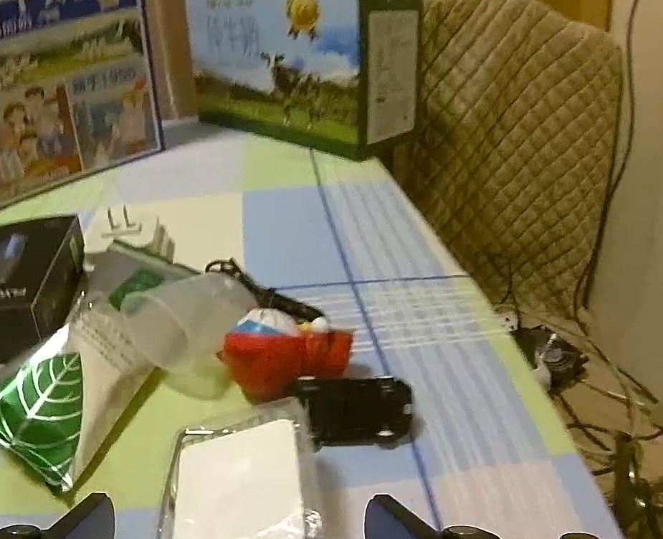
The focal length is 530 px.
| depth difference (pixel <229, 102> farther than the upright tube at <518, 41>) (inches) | no upright tube in this image |
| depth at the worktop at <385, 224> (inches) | 18.5 |
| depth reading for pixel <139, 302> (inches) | 11.2 |
